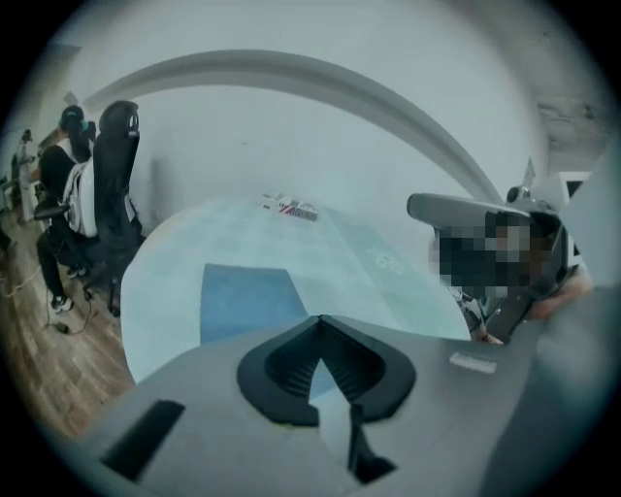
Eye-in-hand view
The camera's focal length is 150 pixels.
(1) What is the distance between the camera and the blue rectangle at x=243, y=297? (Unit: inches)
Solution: 8.2
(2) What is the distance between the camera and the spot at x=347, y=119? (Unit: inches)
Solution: 26.1
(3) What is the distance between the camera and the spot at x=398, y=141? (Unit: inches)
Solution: 28.1
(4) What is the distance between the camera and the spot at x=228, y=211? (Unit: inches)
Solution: 17.5
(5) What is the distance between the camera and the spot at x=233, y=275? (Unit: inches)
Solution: 9.4
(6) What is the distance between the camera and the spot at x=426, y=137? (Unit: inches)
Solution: 27.0
